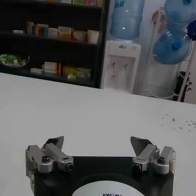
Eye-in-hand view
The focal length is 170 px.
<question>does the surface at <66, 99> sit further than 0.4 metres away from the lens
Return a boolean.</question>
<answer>True</answer>
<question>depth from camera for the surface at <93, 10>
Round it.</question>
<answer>About 1.7 metres</answer>
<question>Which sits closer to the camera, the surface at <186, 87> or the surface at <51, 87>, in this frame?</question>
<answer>The surface at <51, 87></answer>
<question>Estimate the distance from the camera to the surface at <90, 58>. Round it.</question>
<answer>About 1.9 metres</answer>
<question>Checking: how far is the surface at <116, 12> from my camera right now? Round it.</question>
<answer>About 1.5 metres</answer>
